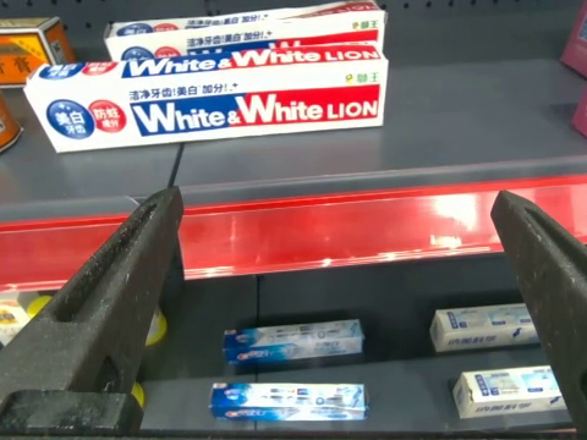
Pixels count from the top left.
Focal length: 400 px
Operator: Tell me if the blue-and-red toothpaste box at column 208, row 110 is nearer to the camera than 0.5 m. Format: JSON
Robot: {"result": true}
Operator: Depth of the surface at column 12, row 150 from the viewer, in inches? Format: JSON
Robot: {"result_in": 10.4}
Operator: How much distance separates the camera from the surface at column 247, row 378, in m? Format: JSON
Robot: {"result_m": 0.584}
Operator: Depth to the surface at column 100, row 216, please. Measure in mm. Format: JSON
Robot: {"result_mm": 215}
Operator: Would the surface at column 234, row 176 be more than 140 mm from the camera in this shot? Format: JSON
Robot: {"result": true}
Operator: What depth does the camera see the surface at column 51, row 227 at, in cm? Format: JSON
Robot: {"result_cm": 21.3}
